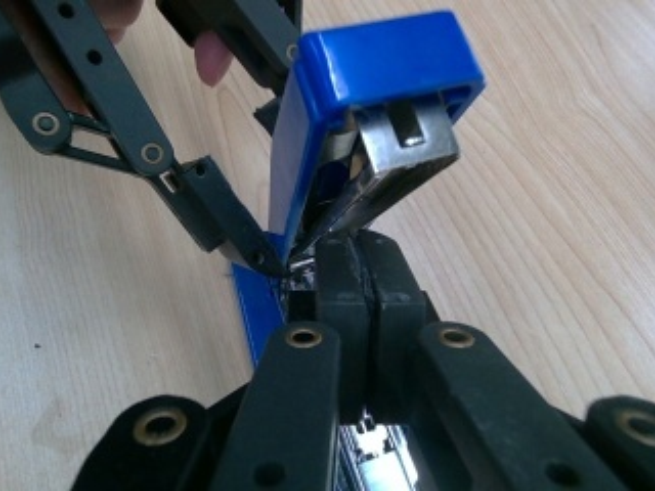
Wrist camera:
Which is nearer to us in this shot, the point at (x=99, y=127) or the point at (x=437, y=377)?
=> The point at (x=437, y=377)
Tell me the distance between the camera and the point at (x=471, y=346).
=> 7.0 centimeters
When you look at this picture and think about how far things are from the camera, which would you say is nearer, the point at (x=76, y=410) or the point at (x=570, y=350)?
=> The point at (x=76, y=410)
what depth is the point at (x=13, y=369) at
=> 15.7 centimeters
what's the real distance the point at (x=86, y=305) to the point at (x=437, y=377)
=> 15.0 centimeters
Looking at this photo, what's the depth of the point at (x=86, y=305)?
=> 16.9 centimeters
